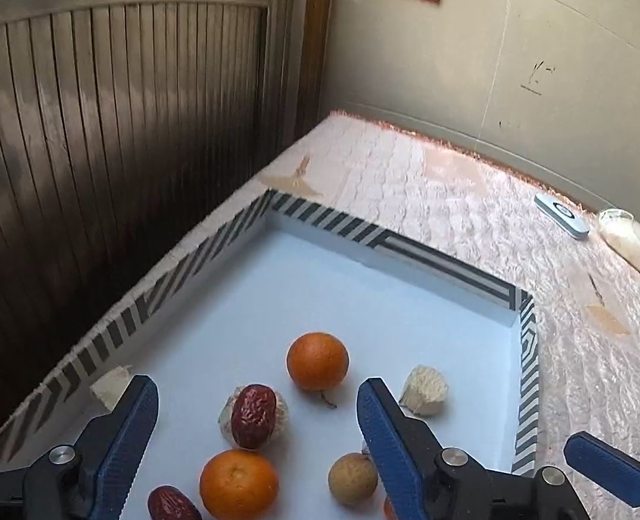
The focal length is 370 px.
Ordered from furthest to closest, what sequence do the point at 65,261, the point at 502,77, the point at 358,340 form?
the point at 502,77
the point at 65,261
the point at 358,340

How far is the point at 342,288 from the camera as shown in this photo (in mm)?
264

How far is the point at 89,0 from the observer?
0.651 feet

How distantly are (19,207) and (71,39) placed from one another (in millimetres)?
148

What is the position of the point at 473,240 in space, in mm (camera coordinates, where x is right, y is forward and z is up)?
(164, 366, 24)

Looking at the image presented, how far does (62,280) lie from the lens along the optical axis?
0.927 feet

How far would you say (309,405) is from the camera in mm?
187

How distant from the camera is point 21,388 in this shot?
242 millimetres

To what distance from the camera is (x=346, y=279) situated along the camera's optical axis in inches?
10.72

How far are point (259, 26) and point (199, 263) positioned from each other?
0.50 meters

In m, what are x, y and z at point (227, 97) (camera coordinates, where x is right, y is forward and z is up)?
(-0.130, 0.509, 0.251)

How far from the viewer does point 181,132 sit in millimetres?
422

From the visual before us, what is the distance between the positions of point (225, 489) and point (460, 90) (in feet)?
2.73

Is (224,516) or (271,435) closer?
(224,516)

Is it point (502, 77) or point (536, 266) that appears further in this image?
point (502, 77)

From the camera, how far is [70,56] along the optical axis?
0.21 meters

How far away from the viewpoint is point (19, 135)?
0.20m

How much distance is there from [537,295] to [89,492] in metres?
0.37

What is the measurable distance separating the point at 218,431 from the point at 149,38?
0.37 m

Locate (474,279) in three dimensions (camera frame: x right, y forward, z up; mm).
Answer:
(118, 261, -13)

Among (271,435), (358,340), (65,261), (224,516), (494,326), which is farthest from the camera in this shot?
(65,261)

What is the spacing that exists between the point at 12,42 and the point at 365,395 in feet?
1.00
